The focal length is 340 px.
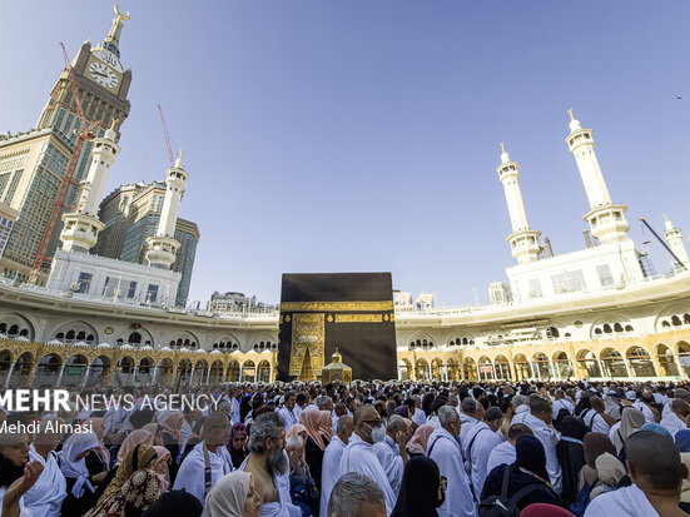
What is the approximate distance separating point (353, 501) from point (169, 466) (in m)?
2.97

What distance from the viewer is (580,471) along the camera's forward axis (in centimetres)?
276

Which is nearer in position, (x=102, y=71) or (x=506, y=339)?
(x=506, y=339)

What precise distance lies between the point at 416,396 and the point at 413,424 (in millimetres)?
2018

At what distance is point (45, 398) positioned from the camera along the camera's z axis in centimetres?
448

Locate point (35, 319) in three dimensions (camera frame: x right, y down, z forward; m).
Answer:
(-20.31, 4.05, 22.00)

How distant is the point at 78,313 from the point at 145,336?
469 centimetres

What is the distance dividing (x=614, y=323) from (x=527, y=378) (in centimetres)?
681

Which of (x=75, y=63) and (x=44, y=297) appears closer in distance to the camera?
(x=44, y=297)

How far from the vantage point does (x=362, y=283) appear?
24601 millimetres

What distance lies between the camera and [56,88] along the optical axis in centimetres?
6132

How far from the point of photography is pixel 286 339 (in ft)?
76.1

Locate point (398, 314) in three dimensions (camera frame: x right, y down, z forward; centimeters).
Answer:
(452, 479, 2884)

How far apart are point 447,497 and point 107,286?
3201 centimetres

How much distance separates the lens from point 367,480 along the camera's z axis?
1282mm

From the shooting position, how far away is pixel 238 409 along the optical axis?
24.2ft

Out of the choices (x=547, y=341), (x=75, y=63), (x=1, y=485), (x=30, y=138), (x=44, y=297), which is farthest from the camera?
(x=75, y=63)

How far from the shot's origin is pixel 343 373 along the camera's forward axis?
19.2m

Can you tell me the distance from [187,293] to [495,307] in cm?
6552

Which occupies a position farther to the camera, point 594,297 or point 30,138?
point 30,138

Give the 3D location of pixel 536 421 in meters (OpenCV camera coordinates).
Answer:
(1.91, 1.63, 3.44)

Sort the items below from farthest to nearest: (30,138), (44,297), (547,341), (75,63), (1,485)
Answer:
(75,63)
(30,138)
(547,341)
(44,297)
(1,485)

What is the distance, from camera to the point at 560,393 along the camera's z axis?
6.23 meters
